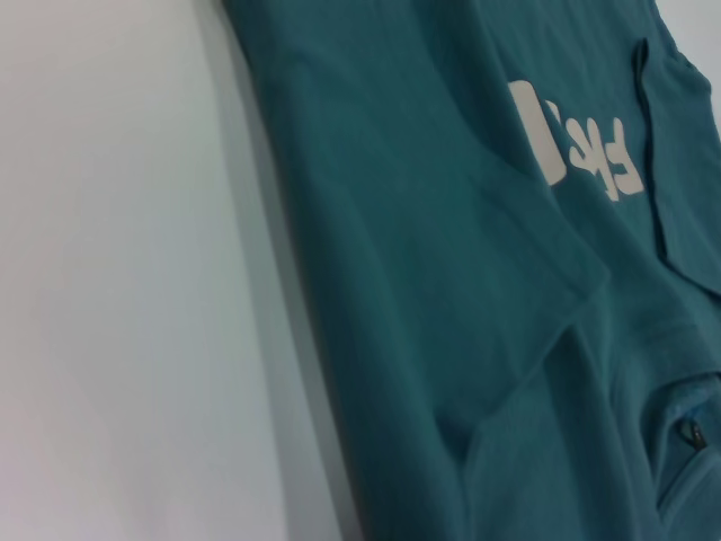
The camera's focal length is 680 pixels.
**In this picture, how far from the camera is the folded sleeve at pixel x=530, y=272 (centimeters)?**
It's about 23.7 centimeters away.

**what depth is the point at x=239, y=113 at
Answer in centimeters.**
Close to 20.7 centimeters.

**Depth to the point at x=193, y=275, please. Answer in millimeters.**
Roughly 176 millimeters from the viewpoint.

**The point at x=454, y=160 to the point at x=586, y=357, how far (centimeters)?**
I get 8.3 centimeters.

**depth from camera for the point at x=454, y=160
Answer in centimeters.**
Looks like 24.8 centimeters.

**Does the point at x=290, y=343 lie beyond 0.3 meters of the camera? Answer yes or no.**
no

